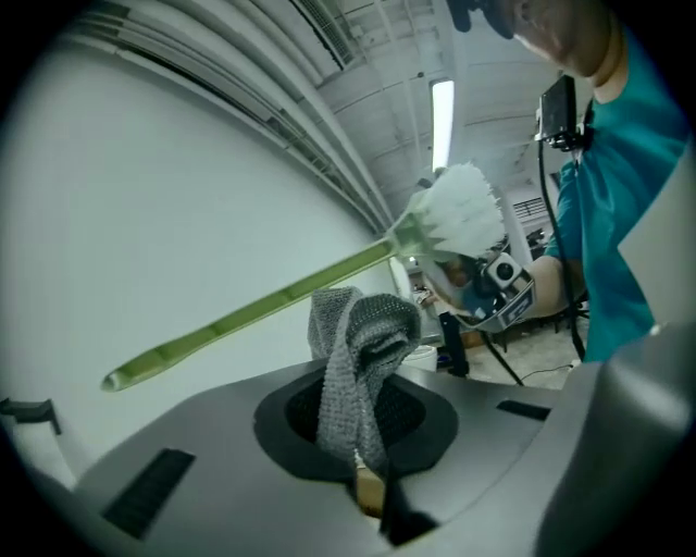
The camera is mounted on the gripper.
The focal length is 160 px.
**Question:** Is it the case that pixel column 319, row 205 lies farther from the camera than pixel column 336, row 135? Format: JSON
**Answer:** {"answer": true}

**Question:** Estimate the distance from the camera to pixel column 346, row 226. (Unit: metres) Format: JSON
**Answer:** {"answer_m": 2.07}

**Question:** hey which is further back, pixel column 301, row 140 or pixel column 306, row 151
Format: JSON
**Answer:** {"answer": "pixel column 306, row 151"}

**Question:** Give the depth of pixel column 374, row 130 relative to the camera. (Unit: metres) Format: JSON
**Answer:** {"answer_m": 1.39}

**Question:** Range to pixel column 404, row 148 in metres? Format: JSON
**Answer:** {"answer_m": 1.66}

